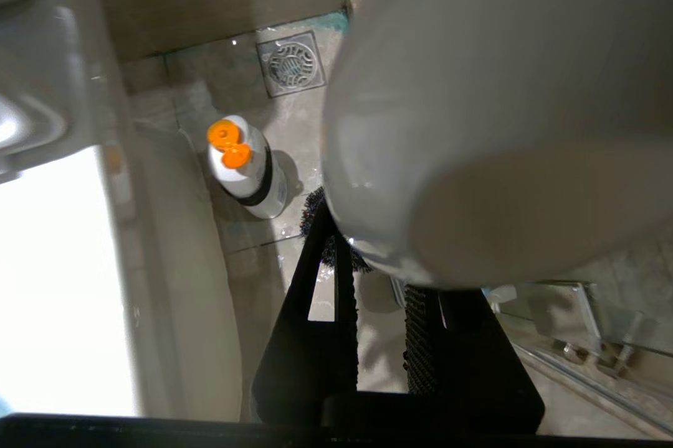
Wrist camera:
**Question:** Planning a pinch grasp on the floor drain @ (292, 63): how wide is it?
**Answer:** Roughly 97 mm

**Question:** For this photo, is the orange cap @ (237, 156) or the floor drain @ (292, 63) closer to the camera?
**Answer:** The orange cap

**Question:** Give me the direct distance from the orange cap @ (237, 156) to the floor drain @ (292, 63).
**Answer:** Roughly 362 mm

